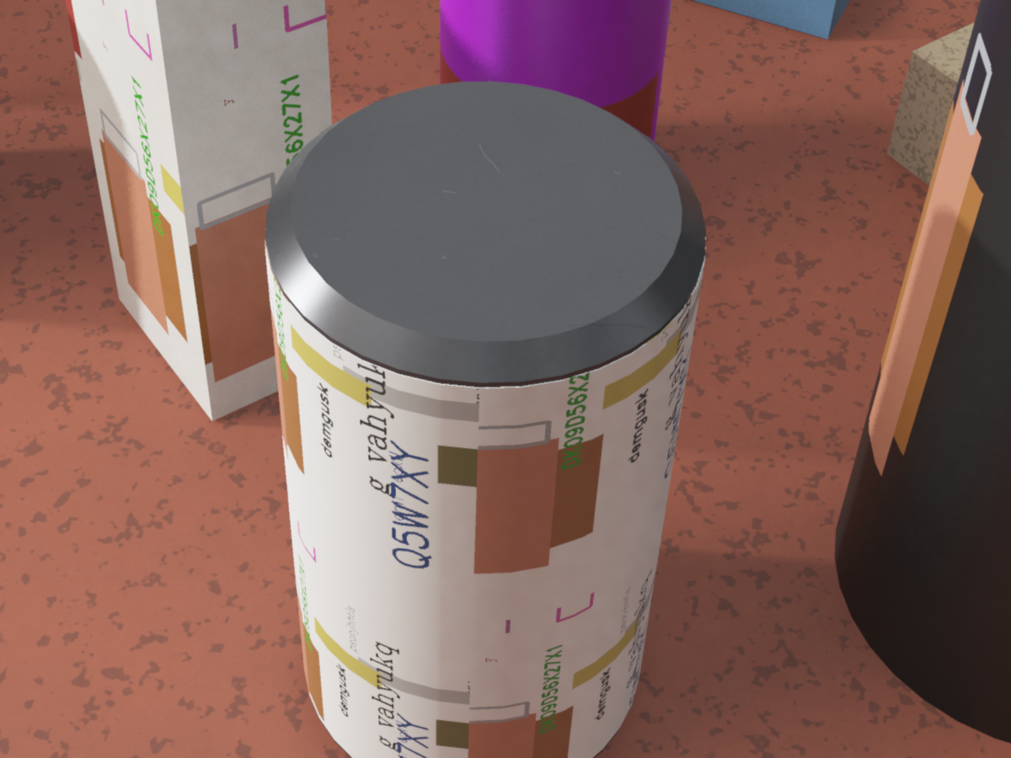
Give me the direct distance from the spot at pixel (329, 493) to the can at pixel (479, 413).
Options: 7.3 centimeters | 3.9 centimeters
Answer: 3.9 centimeters
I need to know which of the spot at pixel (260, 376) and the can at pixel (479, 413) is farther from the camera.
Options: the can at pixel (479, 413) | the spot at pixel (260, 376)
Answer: the spot at pixel (260, 376)
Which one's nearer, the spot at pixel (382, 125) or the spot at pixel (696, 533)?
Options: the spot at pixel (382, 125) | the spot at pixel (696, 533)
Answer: the spot at pixel (382, 125)
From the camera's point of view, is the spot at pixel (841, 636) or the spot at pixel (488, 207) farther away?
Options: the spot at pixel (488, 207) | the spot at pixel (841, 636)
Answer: the spot at pixel (841, 636)
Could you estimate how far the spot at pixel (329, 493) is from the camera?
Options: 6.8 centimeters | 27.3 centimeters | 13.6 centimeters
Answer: 27.3 centimeters
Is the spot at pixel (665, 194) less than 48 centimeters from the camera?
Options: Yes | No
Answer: Yes
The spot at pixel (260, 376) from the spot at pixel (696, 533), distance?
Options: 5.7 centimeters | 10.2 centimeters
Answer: 10.2 centimeters
